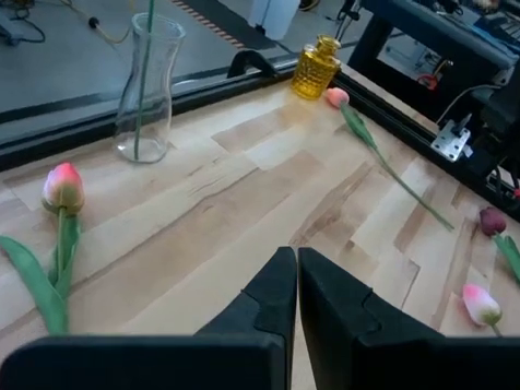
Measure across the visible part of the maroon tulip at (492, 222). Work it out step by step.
True span ≈ 4.2 cm
Edge pixels: (485, 208), (498, 234)
Span in the image = √((498 − 485)² + (234 − 208)²) = 29 px
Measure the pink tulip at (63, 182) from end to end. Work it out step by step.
True span ≈ 3.9 cm
Edge pixels: (63, 163), (63, 207)
Span in the image = 207 − 163 = 44 px
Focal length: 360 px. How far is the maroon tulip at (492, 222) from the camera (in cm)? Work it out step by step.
Distance from the camera = focal length × true span ÷ span in the image = 360 × 4.2 ÷ 29 = 52.1 cm
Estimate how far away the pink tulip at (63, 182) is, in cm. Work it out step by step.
Distance from the camera = focal length × true span ÷ span in the image = 360 × 3.9 ÷ 44 = 31.9 cm
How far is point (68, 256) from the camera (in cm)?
27.7
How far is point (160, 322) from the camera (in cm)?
27.5
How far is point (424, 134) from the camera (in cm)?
68.2
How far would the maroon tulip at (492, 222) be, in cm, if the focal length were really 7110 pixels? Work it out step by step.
Distance from the camera = focal length × true span ÷ span in the image = 7110 × 4.2 ÷ 29 = 1029.7 cm
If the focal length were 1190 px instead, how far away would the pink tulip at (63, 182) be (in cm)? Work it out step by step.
Distance from the camera = focal length × true span ÷ span in the image = 1190 × 3.9 ÷ 44 = 105.5 cm
